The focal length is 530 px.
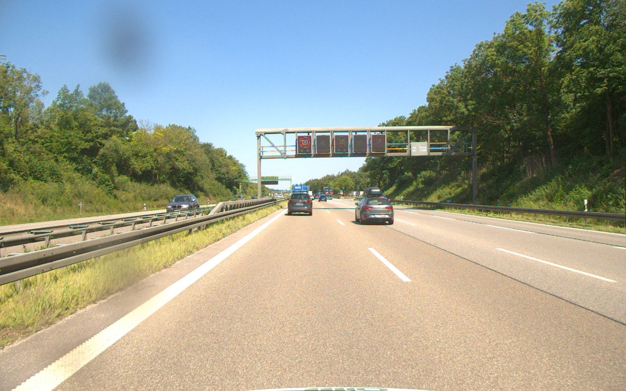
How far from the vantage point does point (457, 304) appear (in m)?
7.36

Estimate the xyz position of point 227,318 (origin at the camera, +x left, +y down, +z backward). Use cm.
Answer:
(112, 148, -651)

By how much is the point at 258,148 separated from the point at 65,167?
30.0 metres

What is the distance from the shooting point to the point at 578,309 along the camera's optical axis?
7068 mm

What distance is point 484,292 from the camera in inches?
322

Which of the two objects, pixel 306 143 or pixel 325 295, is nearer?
pixel 325 295

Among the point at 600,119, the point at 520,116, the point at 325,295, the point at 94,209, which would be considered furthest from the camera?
the point at 94,209

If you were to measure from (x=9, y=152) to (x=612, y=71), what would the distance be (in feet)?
171

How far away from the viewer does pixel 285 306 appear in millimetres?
7181

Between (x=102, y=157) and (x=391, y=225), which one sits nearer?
(x=391, y=225)

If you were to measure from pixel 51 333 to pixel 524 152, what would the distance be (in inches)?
2167

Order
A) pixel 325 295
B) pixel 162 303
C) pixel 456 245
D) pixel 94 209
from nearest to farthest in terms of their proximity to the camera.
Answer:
pixel 162 303 < pixel 325 295 < pixel 456 245 < pixel 94 209

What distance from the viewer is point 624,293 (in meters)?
8.14

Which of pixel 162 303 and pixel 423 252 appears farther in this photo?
pixel 423 252

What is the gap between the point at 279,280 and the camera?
9512 millimetres

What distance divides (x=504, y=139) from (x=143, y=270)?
55155 millimetres

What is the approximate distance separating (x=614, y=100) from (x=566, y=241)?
99.8ft

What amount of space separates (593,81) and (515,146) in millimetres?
17004

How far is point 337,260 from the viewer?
40.0ft

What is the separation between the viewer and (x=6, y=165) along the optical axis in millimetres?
55024

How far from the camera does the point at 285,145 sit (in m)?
54.6

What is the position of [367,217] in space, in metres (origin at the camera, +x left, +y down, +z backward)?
(-2.41, 1.16, -25.44)

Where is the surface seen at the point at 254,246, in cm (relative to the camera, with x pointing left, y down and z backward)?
(183, 150, -1523)
